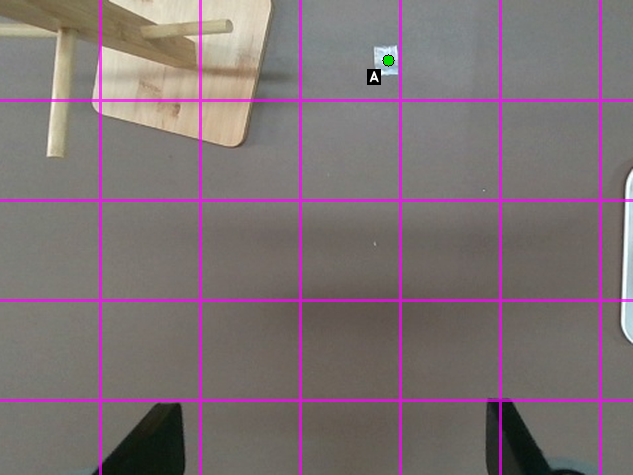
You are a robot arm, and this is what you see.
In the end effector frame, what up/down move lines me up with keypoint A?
Up 19 cm
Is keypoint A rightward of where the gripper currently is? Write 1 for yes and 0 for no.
1
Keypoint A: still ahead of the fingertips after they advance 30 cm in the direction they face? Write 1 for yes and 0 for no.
1
